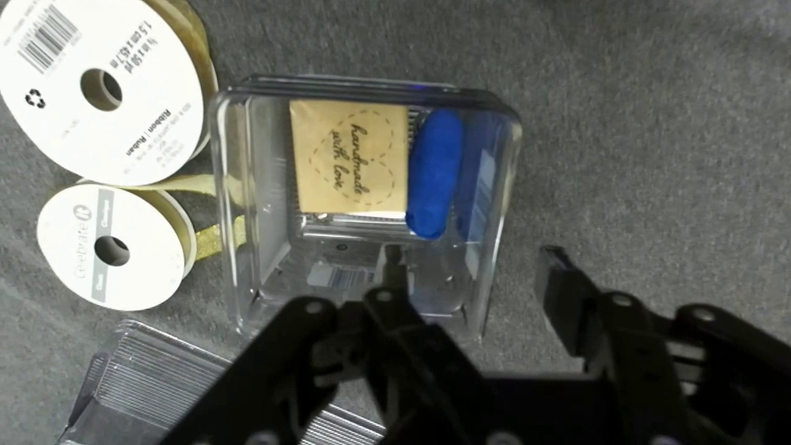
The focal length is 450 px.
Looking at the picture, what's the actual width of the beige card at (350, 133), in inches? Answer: 1.9 in
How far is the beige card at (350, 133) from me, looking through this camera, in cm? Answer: 19.4 cm
